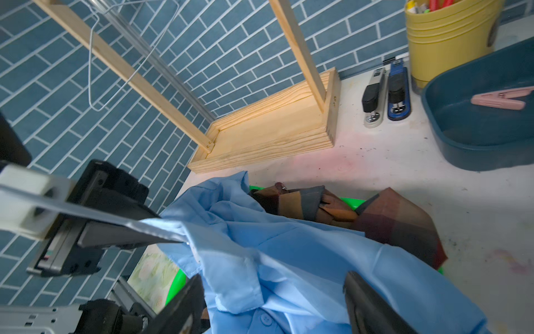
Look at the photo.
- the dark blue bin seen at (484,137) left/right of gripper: right
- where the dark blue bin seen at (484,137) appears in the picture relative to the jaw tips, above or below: above
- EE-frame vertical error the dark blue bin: 0.007 m up
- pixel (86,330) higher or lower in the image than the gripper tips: lower
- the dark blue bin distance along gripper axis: 0.218 m
